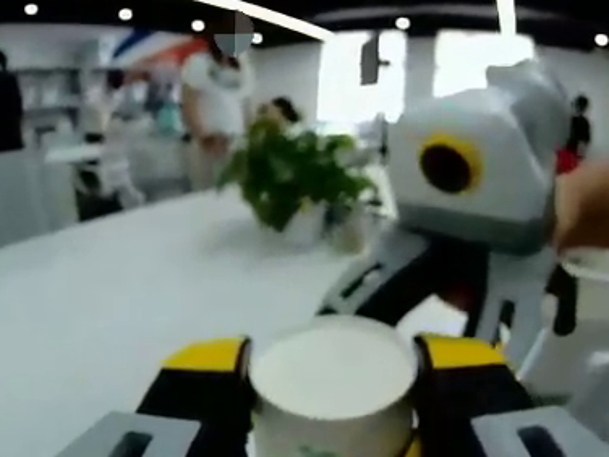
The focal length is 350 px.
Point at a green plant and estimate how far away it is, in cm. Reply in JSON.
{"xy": [282, 172], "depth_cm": 74.6}
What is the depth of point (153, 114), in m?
4.602
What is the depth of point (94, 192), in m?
2.310
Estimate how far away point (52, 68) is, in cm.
345.2
